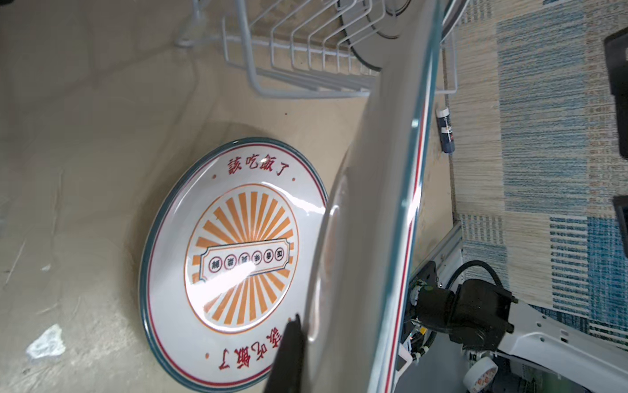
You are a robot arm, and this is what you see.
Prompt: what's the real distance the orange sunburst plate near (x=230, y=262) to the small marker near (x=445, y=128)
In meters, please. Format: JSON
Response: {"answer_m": 0.549}

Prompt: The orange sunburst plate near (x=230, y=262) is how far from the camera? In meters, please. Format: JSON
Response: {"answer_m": 0.264}

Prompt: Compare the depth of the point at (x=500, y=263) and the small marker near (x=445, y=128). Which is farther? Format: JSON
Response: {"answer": "point at (x=500, y=263)"}

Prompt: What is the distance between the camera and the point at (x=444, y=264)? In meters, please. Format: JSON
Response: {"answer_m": 0.691}

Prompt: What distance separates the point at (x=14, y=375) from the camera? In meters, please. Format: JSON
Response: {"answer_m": 0.175}

